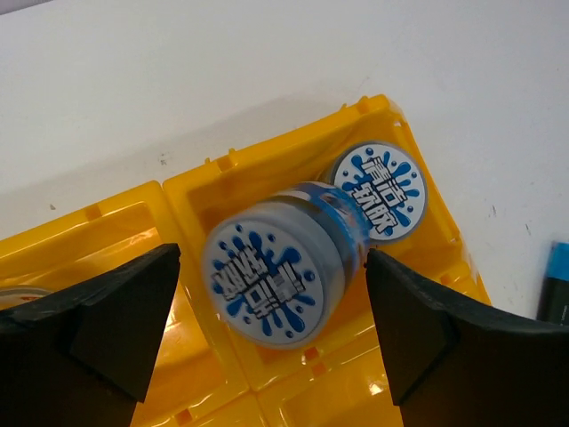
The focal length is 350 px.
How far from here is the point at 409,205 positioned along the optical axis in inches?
8.20

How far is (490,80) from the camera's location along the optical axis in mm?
317

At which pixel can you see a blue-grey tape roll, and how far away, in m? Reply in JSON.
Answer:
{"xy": [267, 277], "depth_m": 0.146}

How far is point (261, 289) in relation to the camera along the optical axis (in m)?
0.149

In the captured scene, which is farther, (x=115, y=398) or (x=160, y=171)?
(x=160, y=171)

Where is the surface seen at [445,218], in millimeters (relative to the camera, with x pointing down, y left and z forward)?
(1, -114, 245)

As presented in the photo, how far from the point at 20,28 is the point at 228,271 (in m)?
0.253

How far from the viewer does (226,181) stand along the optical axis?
0.643 feet

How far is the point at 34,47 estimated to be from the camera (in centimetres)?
25.2

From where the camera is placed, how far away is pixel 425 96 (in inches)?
11.95

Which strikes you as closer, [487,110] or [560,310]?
[560,310]

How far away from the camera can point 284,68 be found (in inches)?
11.19

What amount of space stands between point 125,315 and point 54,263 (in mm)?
152

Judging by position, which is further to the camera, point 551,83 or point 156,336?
point 551,83

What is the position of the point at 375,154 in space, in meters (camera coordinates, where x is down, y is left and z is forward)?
(-0.037, -0.054, 0.209)

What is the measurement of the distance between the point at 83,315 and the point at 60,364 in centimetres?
1.1

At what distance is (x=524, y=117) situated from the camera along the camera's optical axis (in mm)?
319

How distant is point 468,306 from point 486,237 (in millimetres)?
249
